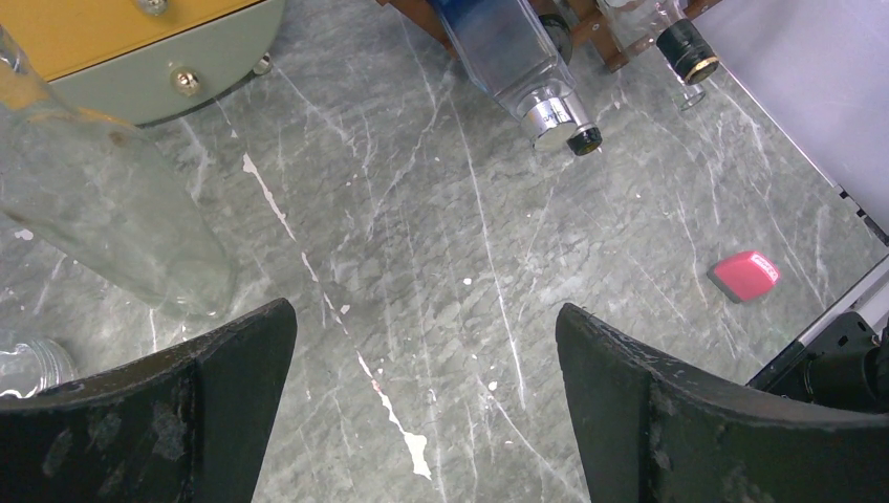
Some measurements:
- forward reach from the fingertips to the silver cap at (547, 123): 181 mm
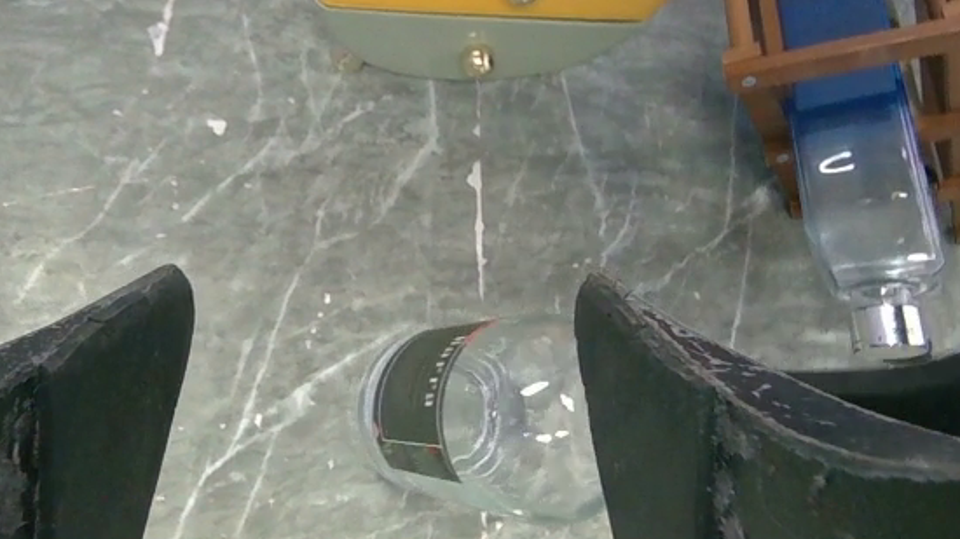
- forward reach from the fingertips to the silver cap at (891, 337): 104 mm
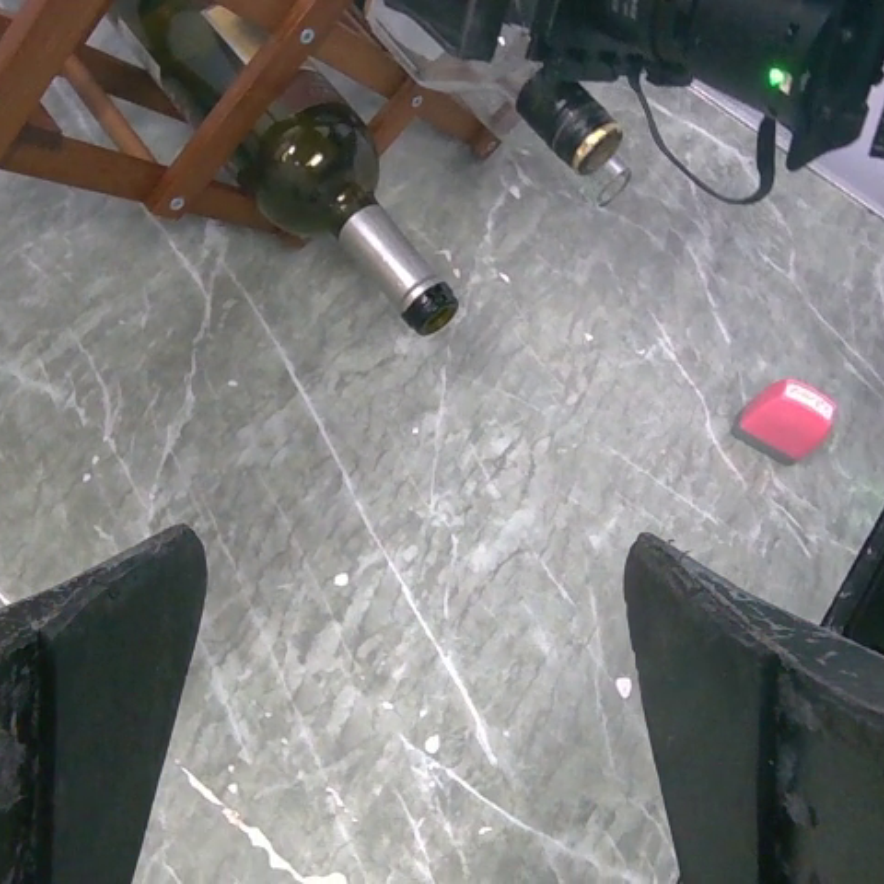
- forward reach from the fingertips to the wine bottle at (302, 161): 289 mm
